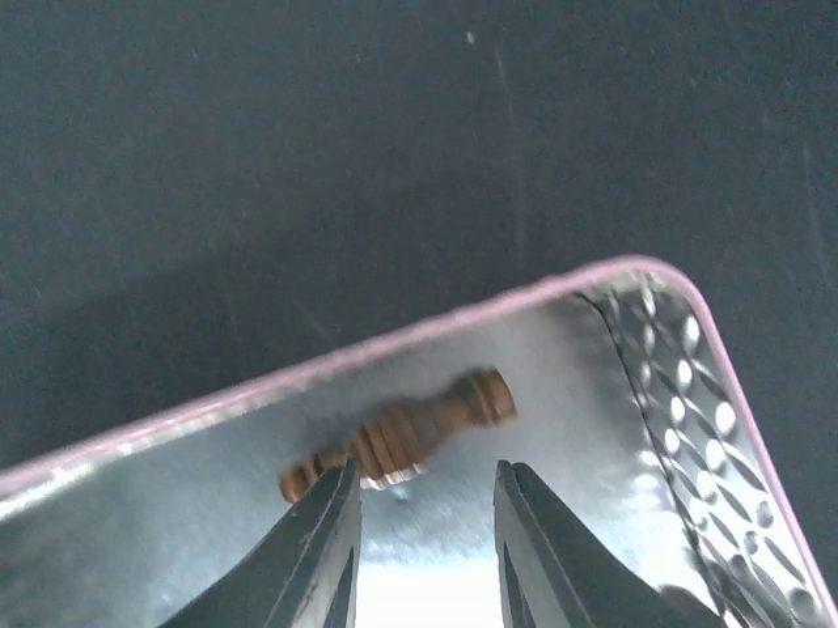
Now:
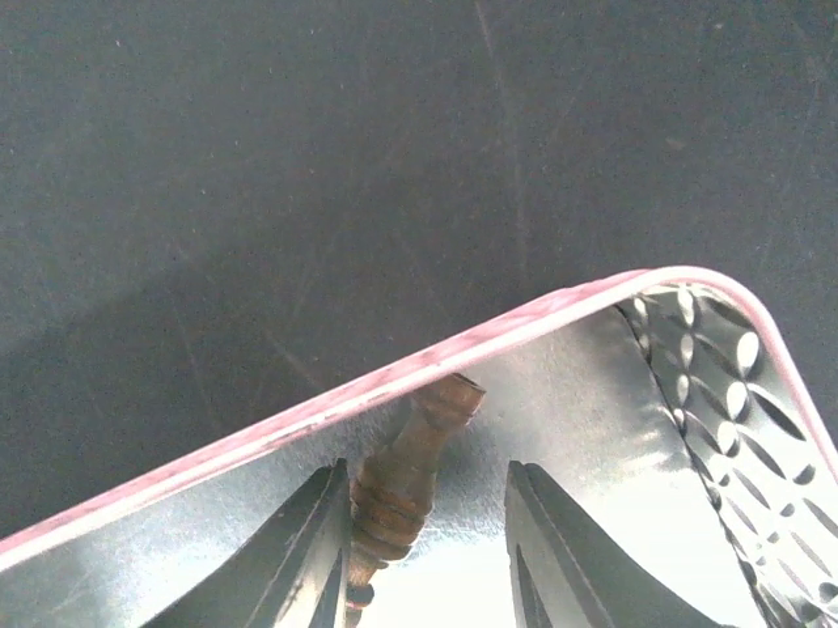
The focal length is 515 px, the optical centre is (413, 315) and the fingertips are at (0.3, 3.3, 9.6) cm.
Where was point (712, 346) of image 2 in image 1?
[666, 332]
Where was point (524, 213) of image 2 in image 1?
[524, 221]
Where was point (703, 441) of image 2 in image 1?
[661, 422]
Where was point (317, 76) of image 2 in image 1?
[358, 96]
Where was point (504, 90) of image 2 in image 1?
[514, 121]
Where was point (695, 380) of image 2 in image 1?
[654, 364]
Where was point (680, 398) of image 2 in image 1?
[643, 384]
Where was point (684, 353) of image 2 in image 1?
[646, 343]
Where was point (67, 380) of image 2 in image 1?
[125, 330]
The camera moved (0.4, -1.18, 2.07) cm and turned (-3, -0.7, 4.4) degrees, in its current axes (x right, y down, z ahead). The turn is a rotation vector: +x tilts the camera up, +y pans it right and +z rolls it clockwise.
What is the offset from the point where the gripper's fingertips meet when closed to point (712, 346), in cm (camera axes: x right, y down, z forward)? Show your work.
Match in image 1: (666, 332)
Lens distortion: small
Corrected for the turn = (666, 332) rotated by (3, 0.7, -4.4) degrees = (674, 285)
Shift in y = 285 - 346 = -61 px
Pixels from centre = 285 - 315 = -30 px
Depth = (focal length * move down - pixels from centre * move ahead) / shift = (515 * (-1.18) - (-30) * 2.07) / (-61) = (-607.7 - (-62.1)) / (-61) = -545.6 / (-61) = 8.9 cm
Right of the camera = (x - centre x) * depth / focal length = (712 - 413) * 8.9 / 515 = 5.2 cm
Down from the camera = (y - centre y) * depth / focal length = (346 - 315) * 8.9 / 515 = 0.5 cm
Offset = (right, down, depth) - fingertips = (5.2, 0.5, 8.9) - (0.3, 3.3, 9.6) = (4.9, -2.8, -0.7) cm
Would closing now pinch that exact spot? no
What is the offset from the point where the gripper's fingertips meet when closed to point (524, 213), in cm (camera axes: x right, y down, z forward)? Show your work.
Match in image 1: (524, 221)
Lens distortion: small
Corrected for the turn = (524, 221) rotated by (3, 0.7, -4.4) degrees = (523, 184)
Shift in y = 184 - 213 = -29 px
Pixels from centre = 184 - 315 = -131 px
Depth = (focal length * move down - pixels from centre * move ahead) / shift = (515 * (-1.18) - (-131) * 2.07) / (-29) = (-607.7 - (-271.17)) / (-29) = -336.53 / (-29) = 11.6 cm
Right of the camera = (x - centre x) * depth / focal length = (524 - 413) * 11.6 / 515 = 2.5 cm
Down from the camera = (y - centre y) * depth / focal length = (213 - 315) * 11.6 / 515 = -2.3 cm
Offset = (right, down, depth) - fingertips = (2.5, -2.3, 11.6) - (0.3, 3.3, 9.6) = (2.2, -5.6, 2.0) cm
Would closing now pinch that exact spot? no
